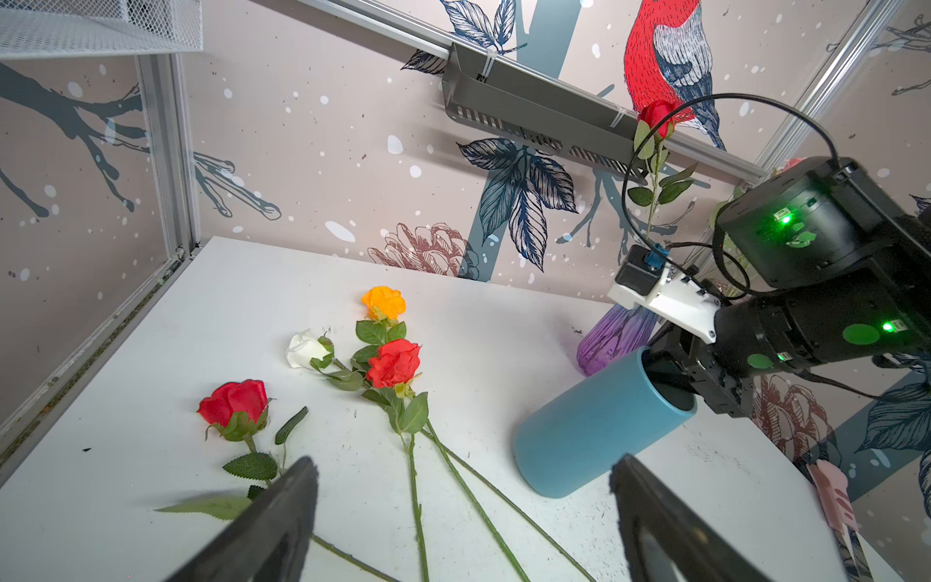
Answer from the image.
Query: Taking the blue vase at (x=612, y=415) as the reference point, is the red rose at (x=395, y=364) to the right or to the left in the picture?
Result: left
Query: Which side is the white rose at (x=305, y=348) on compared to the blue vase in the image, right or left?
Result: left
Query: Does forward motion of 68 centimetres put the gripper's fingertips on the near side of the point level with the red rose at (x=395, y=364)?
Result: no
